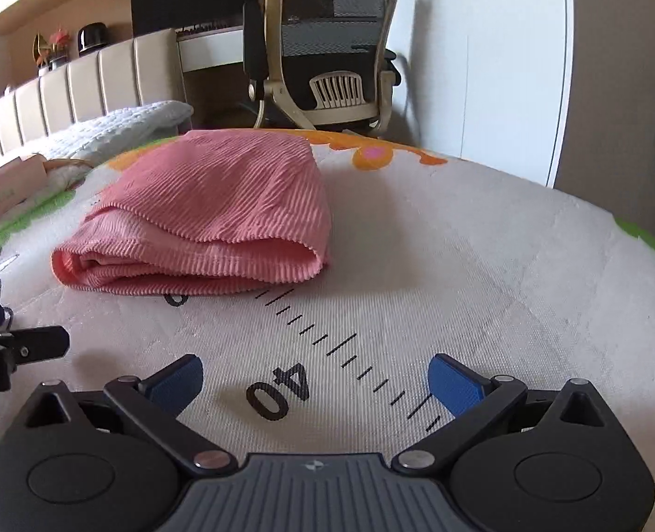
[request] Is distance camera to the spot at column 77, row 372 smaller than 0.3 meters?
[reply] yes
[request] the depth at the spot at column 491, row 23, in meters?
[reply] 0.585 meters
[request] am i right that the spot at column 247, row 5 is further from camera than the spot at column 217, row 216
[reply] yes
